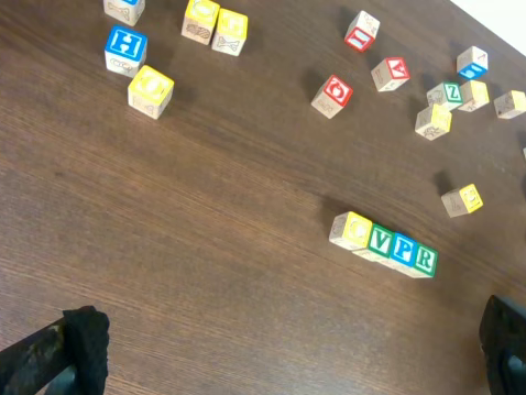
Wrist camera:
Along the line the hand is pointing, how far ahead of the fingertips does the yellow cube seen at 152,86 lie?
26.1 centimetres

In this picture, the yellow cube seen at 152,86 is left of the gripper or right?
left

